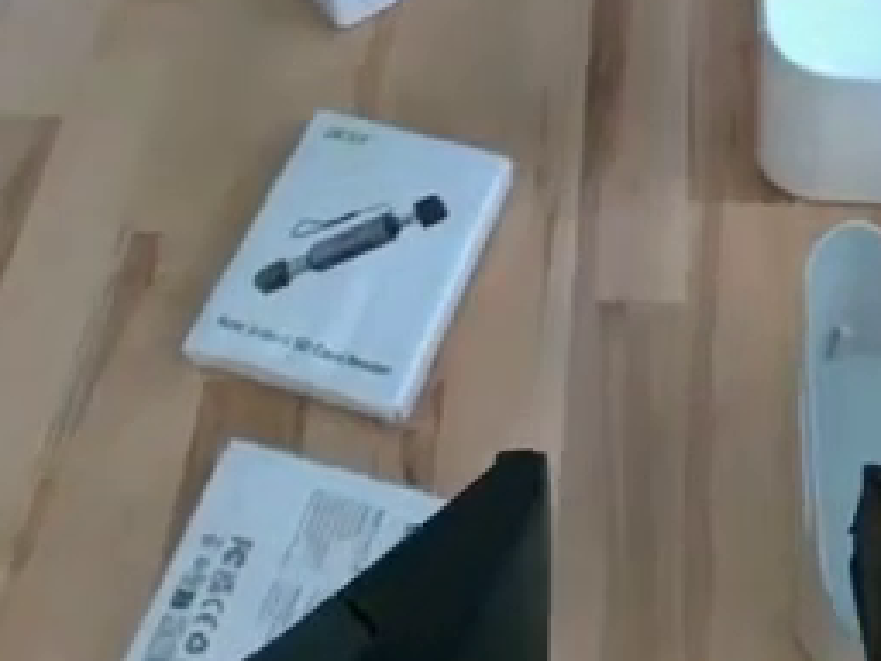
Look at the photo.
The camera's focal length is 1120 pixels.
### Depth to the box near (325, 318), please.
0.402 metres

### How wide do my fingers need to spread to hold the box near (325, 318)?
0.086 metres

